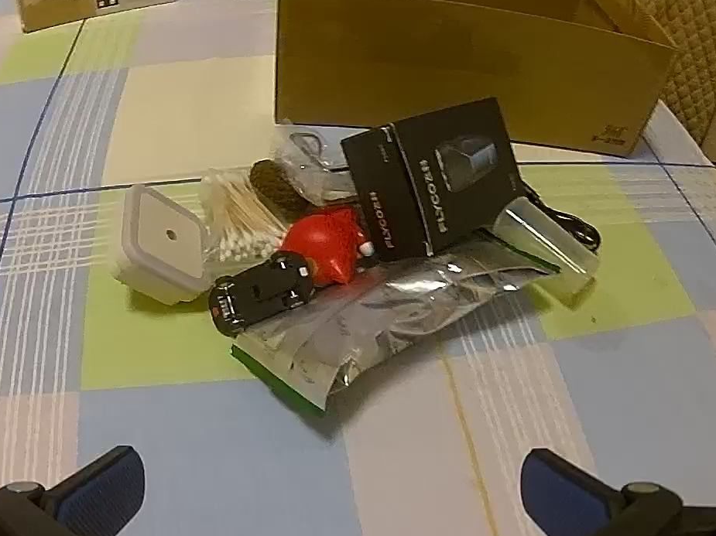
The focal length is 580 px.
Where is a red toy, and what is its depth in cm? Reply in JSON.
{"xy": [326, 244], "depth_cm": 34.1}
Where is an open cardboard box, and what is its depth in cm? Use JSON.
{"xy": [457, 53], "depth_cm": 39.9}
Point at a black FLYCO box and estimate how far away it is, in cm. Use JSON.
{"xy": [430, 179], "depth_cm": 32.1}
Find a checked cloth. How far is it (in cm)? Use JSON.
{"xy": [210, 464], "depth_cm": 29.4}
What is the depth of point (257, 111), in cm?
46.8
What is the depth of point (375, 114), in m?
0.453
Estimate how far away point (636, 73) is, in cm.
40.5
